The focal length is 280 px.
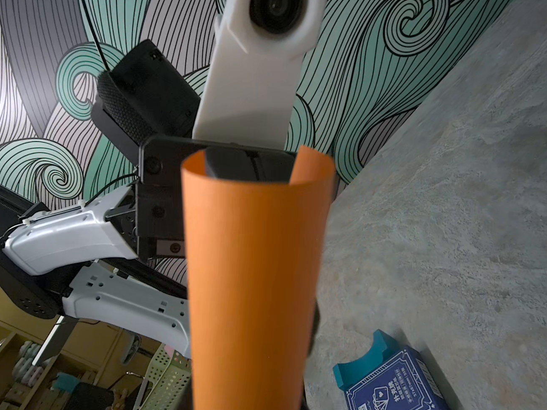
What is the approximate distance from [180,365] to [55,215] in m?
0.487

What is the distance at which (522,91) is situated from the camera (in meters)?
0.374

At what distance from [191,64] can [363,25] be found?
31.6 cm

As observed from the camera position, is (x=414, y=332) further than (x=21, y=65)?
No

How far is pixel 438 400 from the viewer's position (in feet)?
0.837

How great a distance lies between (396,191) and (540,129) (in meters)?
0.167

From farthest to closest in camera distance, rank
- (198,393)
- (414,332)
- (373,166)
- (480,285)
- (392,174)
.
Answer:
(373,166) > (392,174) > (414,332) > (480,285) > (198,393)

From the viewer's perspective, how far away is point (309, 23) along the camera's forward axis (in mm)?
118

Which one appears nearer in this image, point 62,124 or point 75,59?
point 75,59

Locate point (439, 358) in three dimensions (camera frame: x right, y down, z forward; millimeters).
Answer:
(152, 135, 287)

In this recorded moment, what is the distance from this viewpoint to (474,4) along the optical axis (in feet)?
1.759

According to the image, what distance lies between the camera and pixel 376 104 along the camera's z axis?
598 mm

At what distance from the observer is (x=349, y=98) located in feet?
1.935

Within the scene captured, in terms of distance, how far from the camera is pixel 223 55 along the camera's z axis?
0.403 feet

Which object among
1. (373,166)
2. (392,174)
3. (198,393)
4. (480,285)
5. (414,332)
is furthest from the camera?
(373,166)

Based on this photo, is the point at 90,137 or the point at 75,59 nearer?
the point at 75,59

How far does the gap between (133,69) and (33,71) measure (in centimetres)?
54.2

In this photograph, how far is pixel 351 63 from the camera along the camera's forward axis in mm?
562

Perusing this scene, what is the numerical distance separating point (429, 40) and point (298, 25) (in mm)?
548

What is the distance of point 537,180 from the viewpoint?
305mm

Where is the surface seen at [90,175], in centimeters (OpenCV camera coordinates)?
(-44.4, -6.6, 62.9)

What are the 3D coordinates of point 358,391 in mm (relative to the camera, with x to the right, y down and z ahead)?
(87, 185, 310)

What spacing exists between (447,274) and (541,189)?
10.6cm
